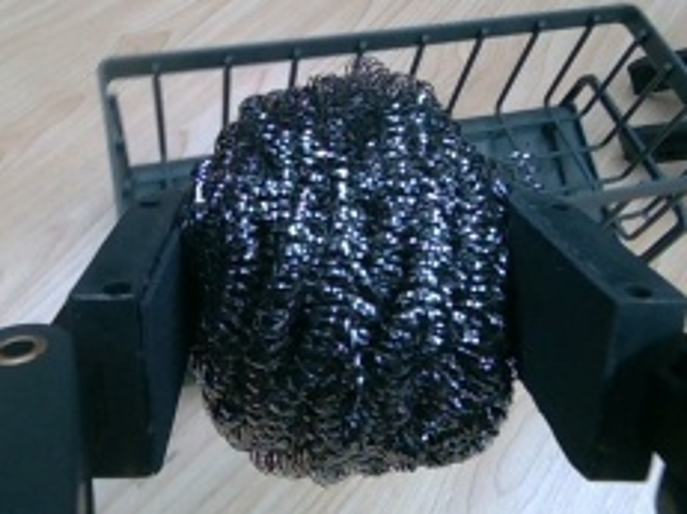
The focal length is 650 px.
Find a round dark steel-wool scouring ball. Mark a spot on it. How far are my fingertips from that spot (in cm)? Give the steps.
Where the fingertips would meet: at (341, 236), depth ≈ 11.2 cm
Round dark steel-wool scouring ball: at (346, 206), depth ≈ 8.7 cm
Ahead = object depth - fingertip depth = 8.7 - 11.2 = -2.5 cm
Right of the fingertips ≈ -0.2 cm
Down from the fingertips ≈ -0.6 cm
Total distance = √(ahead² + right² + down²) = √((-2.5)² + (-0.2)² + (-0.6)²) = 2.6 cm
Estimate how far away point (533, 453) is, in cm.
27.0
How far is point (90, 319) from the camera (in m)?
0.07
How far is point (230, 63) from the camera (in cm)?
24.2
